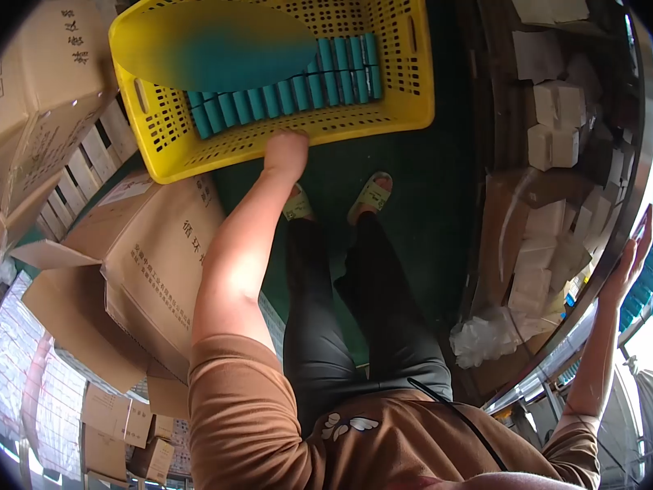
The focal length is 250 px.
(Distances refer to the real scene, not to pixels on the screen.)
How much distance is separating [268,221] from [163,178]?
0.295m

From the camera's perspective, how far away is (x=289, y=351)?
51.0 cm

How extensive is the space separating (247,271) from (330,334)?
1.033ft

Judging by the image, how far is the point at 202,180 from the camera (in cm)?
70.0

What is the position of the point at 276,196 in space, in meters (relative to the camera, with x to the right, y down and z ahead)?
(-0.071, -0.069, 0.350)

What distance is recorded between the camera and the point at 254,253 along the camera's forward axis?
289mm

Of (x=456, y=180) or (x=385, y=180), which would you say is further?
(x=456, y=180)

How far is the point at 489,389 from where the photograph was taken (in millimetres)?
1117

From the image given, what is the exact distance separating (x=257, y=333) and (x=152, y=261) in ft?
1.145

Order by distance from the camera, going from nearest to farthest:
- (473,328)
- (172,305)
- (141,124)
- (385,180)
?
(141,124)
(172,305)
(385,180)
(473,328)

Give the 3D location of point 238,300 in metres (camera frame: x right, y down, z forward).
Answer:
(-0.090, 0.056, 0.241)

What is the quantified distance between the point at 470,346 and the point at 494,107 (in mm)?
1124

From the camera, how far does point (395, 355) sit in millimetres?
487

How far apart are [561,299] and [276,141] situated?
1036mm

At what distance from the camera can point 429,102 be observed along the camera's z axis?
0.406m

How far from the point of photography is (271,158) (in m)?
0.381

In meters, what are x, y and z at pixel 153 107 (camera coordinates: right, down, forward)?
(-0.378, -0.302, 0.388)

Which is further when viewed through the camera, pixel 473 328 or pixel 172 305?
pixel 473 328

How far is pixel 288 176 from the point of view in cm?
37.2

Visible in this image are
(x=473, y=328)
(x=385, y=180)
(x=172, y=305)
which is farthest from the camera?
(x=473, y=328)

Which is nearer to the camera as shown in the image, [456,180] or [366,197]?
[366,197]

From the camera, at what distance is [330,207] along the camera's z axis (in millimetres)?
908

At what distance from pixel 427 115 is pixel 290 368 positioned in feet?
1.932
